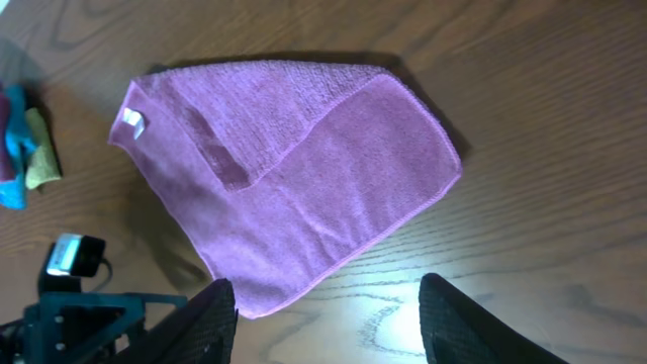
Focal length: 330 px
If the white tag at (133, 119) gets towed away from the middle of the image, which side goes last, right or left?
right
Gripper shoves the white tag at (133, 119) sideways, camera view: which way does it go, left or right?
left
